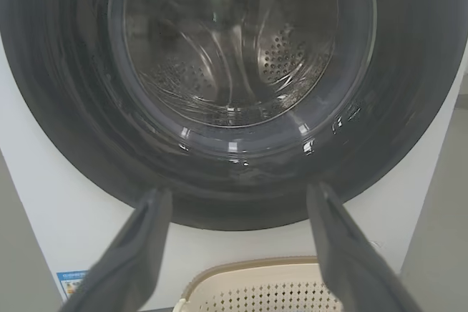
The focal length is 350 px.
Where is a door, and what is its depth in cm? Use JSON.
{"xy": [235, 195], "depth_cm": 46.2}
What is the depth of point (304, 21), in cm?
42.6
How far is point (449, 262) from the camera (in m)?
0.720
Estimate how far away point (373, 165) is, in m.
0.454
